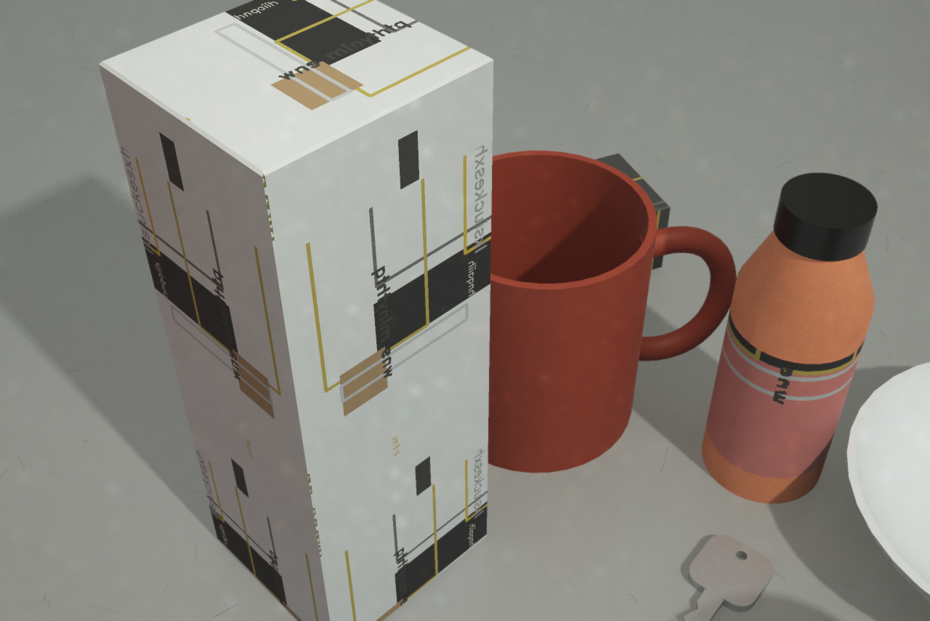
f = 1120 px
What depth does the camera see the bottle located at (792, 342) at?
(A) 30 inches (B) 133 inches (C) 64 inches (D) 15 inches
D
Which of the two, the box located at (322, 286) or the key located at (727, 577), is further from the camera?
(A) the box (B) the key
B
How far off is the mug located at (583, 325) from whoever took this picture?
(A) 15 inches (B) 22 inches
A
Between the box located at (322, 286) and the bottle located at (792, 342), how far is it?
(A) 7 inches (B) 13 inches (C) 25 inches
A
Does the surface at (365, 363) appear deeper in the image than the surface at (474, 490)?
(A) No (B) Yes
A
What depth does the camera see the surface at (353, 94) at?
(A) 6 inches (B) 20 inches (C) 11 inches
C
